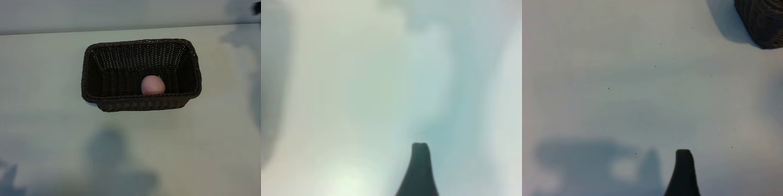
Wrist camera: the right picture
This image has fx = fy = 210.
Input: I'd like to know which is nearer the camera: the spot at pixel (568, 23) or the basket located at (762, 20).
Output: The basket located at (762, 20) is closer to the camera.
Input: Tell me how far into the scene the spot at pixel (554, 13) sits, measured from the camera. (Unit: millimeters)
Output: About 339 mm.
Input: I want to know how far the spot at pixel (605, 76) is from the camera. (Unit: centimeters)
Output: Around 29 cm.
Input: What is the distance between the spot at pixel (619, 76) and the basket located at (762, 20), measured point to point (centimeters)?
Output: 20 cm
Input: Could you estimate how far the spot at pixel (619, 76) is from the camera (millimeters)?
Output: Depth: 291 mm.
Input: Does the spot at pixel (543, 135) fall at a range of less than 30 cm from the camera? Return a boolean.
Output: True
